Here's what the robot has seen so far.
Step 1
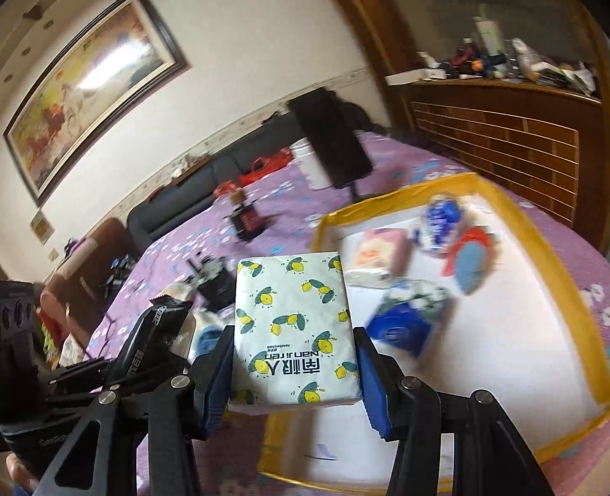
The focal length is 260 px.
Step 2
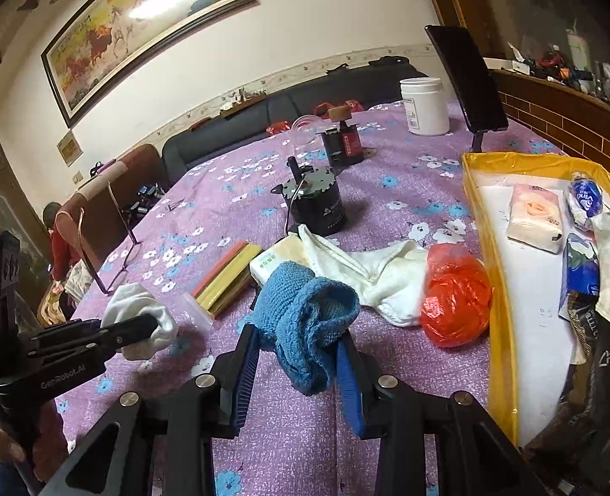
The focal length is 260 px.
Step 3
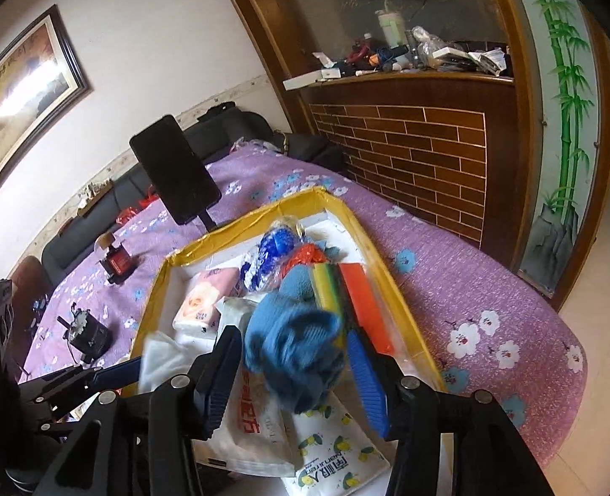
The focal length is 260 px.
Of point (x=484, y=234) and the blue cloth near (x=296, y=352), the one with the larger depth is point (x=484, y=234).
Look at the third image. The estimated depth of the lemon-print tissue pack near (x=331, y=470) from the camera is 3.7 inches.
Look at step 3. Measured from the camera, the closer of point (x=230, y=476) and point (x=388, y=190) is point (x=230, y=476).
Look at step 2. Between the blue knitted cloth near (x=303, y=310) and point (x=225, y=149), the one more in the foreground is the blue knitted cloth near (x=303, y=310).
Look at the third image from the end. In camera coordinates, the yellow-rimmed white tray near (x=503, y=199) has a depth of 8.6 inches.
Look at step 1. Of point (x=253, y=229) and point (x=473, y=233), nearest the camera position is point (x=473, y=233).
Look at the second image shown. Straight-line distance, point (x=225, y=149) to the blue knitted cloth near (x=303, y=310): 62.0 inches.
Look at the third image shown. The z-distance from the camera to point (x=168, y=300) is 11.0 inches.
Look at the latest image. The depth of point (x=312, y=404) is 4.5 inches.
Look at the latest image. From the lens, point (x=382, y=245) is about 9.5 inches away.
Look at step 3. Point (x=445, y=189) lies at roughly 31.8 inches from the camera.
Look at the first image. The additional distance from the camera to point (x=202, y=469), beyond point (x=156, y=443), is 4.6 inches.
